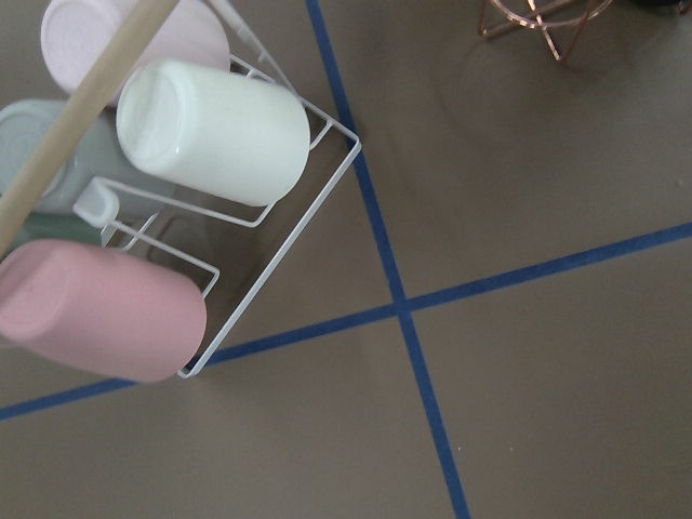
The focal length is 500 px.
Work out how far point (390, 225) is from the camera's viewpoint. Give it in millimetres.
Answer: Roughly 374 millimeters from the viewpoint.
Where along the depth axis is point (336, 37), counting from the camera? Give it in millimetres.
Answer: Maybe 394 millimeters.
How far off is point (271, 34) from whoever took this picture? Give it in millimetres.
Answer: 404 millimeters or so.
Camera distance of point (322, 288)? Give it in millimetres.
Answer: 380 millimeters.
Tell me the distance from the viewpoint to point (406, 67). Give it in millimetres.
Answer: It's about 382 millimeters away.
